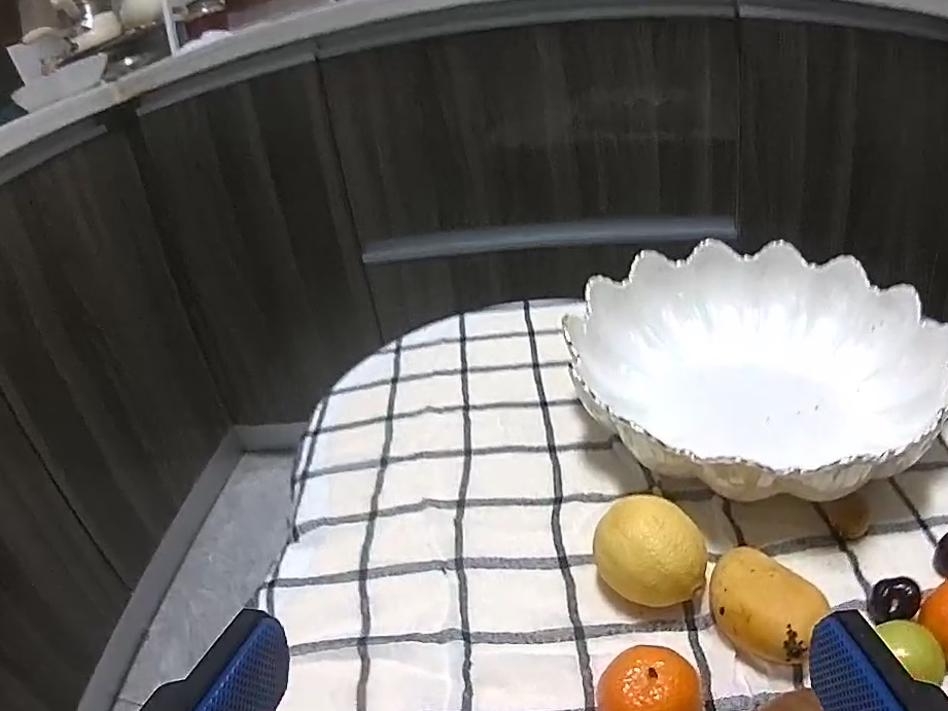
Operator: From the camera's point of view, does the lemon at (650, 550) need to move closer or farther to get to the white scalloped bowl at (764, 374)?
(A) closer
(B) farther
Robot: (B)
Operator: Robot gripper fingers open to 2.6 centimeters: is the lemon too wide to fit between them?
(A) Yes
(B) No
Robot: (A)
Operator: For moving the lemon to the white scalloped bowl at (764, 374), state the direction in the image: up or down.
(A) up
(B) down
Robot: (A)
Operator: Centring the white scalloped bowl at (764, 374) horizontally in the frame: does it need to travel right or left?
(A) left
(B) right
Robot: (A)
